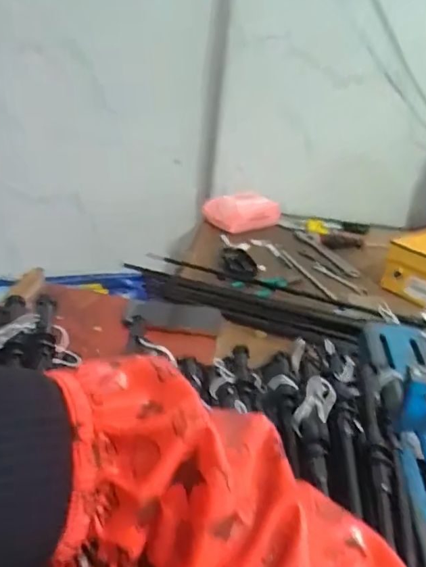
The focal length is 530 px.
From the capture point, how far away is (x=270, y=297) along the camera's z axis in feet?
3.187

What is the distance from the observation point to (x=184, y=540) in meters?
0.206

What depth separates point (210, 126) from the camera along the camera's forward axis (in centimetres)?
182.2

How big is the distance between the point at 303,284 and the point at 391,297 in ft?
0.592

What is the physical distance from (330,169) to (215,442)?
5.264ft

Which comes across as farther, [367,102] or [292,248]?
[367,102]

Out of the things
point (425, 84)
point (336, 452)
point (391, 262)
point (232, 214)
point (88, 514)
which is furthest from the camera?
point (425, 84)

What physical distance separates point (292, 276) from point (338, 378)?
1.836 feet

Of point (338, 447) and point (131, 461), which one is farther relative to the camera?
point (338, 447)

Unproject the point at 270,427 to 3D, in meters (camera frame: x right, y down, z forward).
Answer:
(0.028, 0.071, 0.260)

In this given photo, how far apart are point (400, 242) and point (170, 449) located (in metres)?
1.001

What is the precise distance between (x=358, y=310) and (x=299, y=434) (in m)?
0.487

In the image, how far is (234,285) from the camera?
1.039 m

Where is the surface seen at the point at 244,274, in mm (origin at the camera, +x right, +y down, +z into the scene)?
(63, -19, 1053)

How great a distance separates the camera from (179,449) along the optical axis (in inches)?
7.86

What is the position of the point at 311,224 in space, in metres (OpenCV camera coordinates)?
(0.263, -0.157, 1.405)

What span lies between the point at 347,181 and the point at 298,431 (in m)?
1.349

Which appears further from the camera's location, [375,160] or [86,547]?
[375,160]

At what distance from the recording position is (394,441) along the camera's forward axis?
494mm

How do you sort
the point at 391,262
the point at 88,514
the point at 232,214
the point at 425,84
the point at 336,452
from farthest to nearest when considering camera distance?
1. the point at 425,84
2. the point at 232,214
3. the point at 391,262
4. the point at 336,452
5. the point at 88,514

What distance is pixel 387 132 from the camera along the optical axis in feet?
5.017

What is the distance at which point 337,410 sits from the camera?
51.9 cm

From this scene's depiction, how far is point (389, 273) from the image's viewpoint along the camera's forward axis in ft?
3.536
